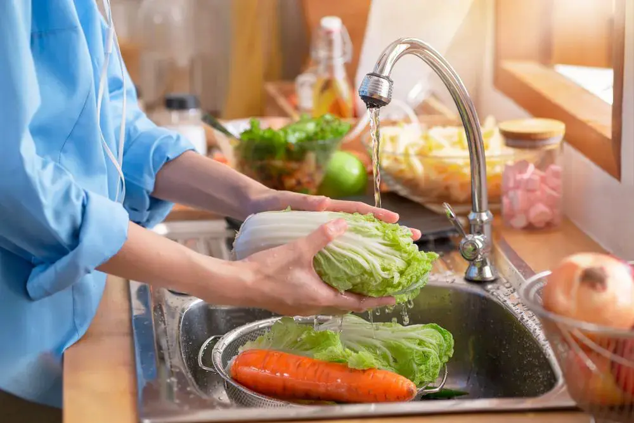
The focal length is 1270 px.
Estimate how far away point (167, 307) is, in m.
1.593
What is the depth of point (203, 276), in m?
1.366
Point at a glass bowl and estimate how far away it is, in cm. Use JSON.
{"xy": [442, 174], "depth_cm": 188.3}
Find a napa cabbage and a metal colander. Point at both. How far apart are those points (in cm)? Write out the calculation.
Napa cabbage: at (365, 345), depth ≈ 147.4 cm
Metal colander: at (249, 335), depth ≈ 155.8 cm
Difference across the image ≈ 13.9 cm
Depth difference = 155.8 − 147.4 = 8.4 cm
Straight-line distance = √(difference across the image² + depth difference²) = √(13.9² + 8.4²) = 16.2 cm
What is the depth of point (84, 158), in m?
1.424
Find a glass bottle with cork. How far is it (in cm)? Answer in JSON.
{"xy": [532, 174], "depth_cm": 183.1}
